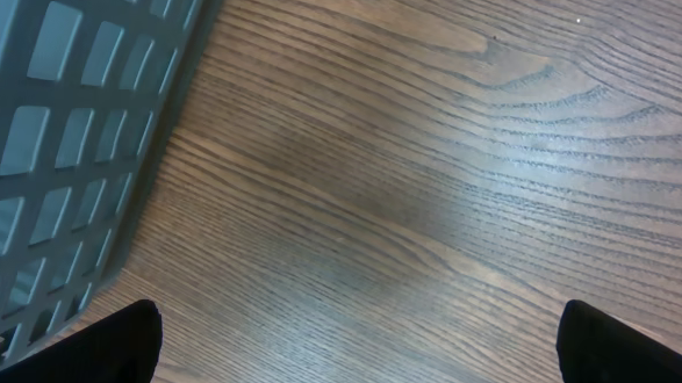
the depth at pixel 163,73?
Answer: 215 mm
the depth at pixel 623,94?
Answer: 207 mm
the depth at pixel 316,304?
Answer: 255 mm
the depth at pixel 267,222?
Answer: 253 mm
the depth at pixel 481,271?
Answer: 234 mm
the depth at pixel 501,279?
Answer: 232 mm
